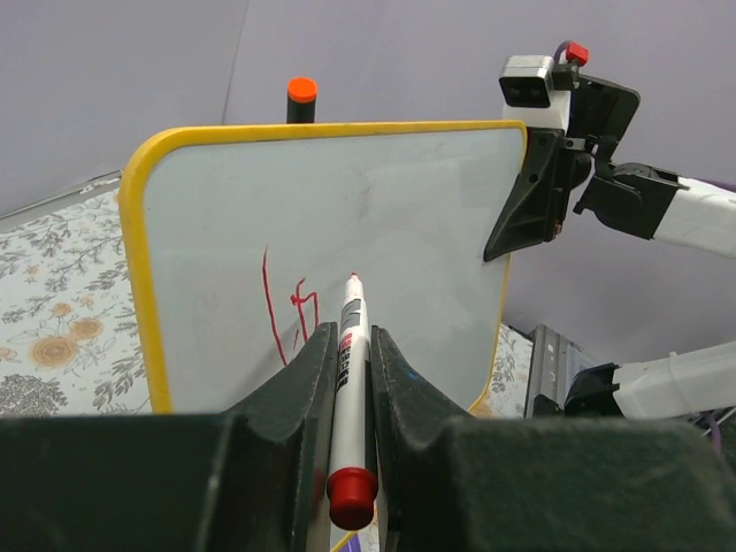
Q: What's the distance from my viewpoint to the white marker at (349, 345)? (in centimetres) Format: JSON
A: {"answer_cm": 13.8}
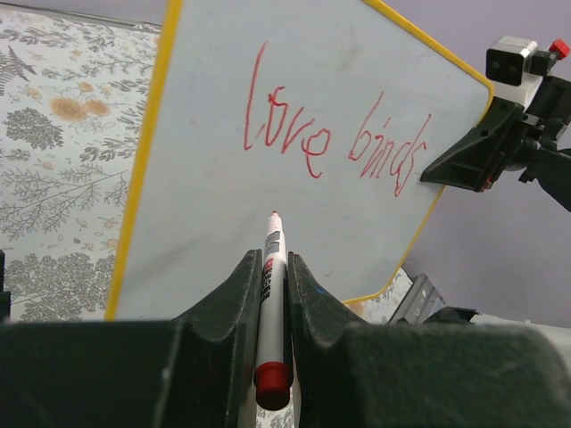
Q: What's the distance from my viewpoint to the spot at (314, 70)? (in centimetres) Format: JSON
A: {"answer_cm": 21.9}
